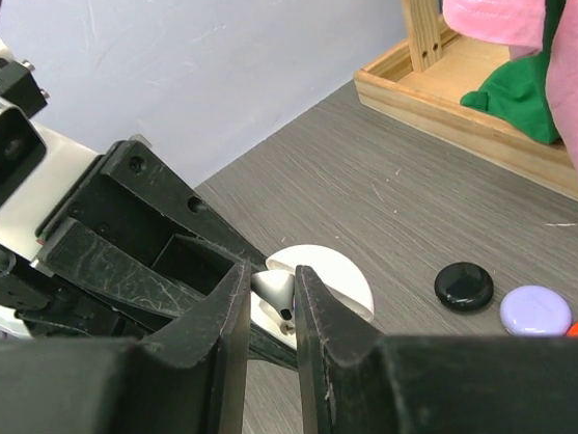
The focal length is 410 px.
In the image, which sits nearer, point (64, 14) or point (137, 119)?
point (64, 14)

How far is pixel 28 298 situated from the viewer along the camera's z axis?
29.0 cm

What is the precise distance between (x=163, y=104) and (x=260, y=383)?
450mm

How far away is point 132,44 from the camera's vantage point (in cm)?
57.2

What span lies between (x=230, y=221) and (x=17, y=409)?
53.9cm

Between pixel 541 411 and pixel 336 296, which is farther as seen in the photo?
pixel 336 296

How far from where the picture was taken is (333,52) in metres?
0.726

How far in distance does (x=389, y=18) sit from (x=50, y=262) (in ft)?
2.462

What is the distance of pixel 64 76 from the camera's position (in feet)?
1.811

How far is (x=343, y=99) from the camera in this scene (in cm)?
67.4

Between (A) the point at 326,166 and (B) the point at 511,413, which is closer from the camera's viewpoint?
(B) the point at 511,413

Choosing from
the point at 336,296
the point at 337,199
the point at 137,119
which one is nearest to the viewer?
the point at 336,296

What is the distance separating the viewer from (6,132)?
15.1 centimetres

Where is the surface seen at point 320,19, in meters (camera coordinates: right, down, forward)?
(0.052, -0.330, 0.685)

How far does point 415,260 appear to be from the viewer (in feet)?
1.365

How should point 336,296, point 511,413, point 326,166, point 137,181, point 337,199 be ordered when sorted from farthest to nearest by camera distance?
1. point 326,166
2. point 337,199
3. point 137,181
4. point 336,296
5. point 511,413

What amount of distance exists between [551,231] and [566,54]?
0.187m

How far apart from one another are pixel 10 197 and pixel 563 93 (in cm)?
32.5

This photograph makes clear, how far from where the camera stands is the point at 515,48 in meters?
0.264

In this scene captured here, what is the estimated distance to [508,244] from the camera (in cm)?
38.9

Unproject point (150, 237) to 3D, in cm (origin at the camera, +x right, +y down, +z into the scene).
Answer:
(-6.8, 1.0, 20.0)

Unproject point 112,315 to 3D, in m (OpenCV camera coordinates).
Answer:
(-0.161, 0.090, 0.365)

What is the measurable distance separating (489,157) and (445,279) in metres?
0.179
